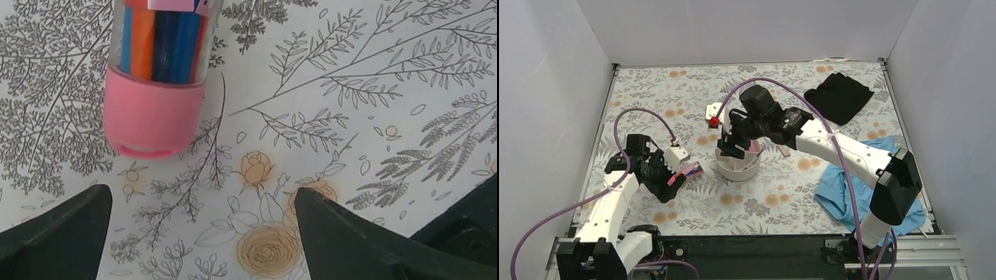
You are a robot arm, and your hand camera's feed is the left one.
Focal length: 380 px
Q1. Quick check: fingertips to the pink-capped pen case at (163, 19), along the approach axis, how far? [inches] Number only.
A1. 1.7

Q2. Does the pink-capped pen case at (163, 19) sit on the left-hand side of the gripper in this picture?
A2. yes

